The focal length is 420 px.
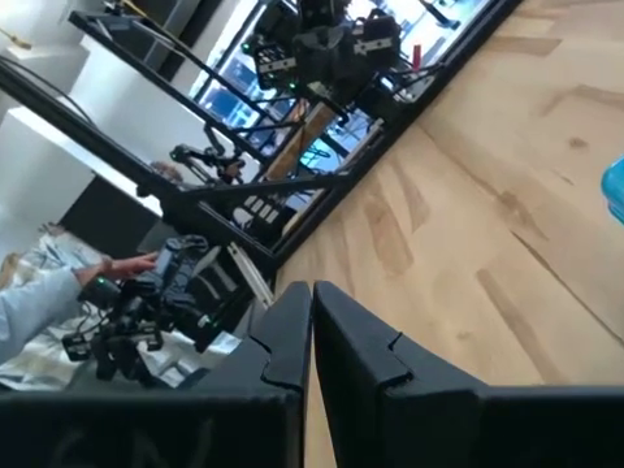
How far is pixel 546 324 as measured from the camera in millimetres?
279

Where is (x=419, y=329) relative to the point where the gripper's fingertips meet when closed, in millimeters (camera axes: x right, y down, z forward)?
(91, 65, 267)

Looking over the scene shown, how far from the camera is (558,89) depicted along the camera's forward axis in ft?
1.40

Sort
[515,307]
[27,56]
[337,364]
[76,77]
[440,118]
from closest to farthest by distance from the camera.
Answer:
1. [337,364]
2. [515,307]
3. [440,118]
4. [27,56]
5. [76,77]

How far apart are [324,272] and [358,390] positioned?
0.56 metres

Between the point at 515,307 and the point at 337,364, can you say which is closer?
the point at 337,364

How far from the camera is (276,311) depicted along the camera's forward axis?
8.6cm

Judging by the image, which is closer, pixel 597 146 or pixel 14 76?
pixel 597 146

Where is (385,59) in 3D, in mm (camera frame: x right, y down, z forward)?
(97, -234, 572)

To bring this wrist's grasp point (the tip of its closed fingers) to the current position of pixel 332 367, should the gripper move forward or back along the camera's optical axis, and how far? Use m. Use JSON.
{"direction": "back", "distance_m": 0.024}

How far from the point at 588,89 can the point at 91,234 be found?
113.46 inches

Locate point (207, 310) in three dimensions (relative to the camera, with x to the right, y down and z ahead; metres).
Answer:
(-0.230, 0.166, 0.913)

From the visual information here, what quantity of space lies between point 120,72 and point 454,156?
359.3 centimetres

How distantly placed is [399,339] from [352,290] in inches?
17.80

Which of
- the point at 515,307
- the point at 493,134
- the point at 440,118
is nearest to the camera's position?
the point at 515,307

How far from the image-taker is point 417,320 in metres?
0.39

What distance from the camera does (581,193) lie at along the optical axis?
12.67 inches

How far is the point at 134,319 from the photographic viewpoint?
804 mm

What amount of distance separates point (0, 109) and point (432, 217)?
3.94m

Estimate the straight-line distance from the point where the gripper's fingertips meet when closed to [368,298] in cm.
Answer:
38.0

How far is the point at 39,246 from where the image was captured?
261.8 centimetres

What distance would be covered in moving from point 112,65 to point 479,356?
12.610 ft

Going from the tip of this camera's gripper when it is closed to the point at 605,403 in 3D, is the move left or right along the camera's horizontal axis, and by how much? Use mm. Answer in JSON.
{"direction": "right", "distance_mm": 22}

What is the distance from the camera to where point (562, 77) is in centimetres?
43.2

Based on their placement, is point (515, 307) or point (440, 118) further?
point (440, 118)

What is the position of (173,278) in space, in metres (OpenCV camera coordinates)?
(-0.317, 0.102, 0.944)

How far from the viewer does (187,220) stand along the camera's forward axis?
2.522 feet
